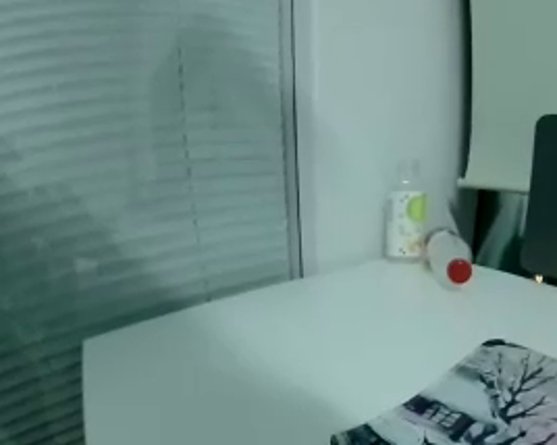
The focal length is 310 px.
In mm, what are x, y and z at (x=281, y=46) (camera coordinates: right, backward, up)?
(-1, -488, 269)

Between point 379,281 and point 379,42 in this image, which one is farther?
point 379,42

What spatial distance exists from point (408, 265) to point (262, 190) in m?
0.28

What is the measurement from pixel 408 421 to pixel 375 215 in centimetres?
46.2

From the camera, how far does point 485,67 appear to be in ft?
1.94

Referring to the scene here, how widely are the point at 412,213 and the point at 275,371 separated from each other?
1.245 ft

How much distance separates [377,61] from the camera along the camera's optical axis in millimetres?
552

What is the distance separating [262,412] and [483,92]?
73.5 centimetres

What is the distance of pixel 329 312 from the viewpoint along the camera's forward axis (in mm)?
340

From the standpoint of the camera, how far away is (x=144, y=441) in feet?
0.53

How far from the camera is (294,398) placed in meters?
0.19

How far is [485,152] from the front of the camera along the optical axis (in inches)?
23.95

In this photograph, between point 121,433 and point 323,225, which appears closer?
point 121,433

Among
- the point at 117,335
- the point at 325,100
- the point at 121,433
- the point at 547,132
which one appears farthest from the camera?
the point at 325,100

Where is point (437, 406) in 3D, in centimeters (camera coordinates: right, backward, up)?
(10.4, -16.4, -11.6)

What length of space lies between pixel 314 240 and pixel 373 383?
333mm

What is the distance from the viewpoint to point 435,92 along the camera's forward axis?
646 millimetres

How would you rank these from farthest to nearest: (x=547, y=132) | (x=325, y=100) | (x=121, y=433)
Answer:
(x=325, y=100) → (x=547, y=132) → (x=121, y=433)

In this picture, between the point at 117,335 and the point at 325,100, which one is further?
the point at 325,100

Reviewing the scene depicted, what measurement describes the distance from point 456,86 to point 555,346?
66.1 centimetres

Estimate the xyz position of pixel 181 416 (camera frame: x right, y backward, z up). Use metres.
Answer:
(-0.071, -0.185, -0.127)

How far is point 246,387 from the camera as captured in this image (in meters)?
0.21

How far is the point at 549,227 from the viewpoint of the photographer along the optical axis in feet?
1.21
